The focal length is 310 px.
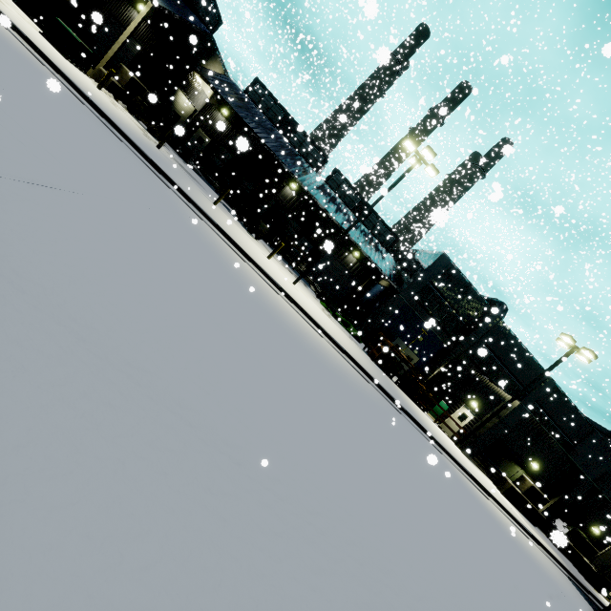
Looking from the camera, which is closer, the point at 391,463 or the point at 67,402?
the point at 67,402

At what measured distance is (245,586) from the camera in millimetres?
2258

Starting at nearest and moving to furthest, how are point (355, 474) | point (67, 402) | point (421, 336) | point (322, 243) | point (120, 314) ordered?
point (67, 402)
point (120, 314)
point (355, 474)
point (421, 336)
point (322, 243)

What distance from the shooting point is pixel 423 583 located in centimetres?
427

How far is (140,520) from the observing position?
2027 millimetres

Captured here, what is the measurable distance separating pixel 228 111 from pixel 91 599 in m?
34.8

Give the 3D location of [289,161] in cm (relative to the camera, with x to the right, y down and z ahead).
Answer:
(-136, -1240, 2638)

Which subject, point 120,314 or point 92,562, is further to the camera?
point 120,314

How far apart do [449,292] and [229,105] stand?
923 inches

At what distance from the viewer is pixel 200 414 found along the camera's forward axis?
3289 millimetres

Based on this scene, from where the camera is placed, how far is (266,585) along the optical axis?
7.84 ft

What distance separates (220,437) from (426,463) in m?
9.59

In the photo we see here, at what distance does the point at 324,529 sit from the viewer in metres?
3.47

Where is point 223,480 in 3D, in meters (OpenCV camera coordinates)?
(-0.76, 1.64, 2.85)

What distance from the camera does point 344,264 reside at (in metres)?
32.8

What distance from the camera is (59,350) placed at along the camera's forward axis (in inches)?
100.0

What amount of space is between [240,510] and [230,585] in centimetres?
59

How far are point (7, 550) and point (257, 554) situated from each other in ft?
5.68

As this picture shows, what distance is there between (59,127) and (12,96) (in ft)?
2.95

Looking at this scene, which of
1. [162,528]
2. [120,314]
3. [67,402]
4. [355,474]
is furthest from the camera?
[355,474]

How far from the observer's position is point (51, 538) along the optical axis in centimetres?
162

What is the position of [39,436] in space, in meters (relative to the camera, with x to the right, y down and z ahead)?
(-1.69, 0.84, 1.95)

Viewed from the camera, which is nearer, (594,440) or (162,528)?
(162,528)
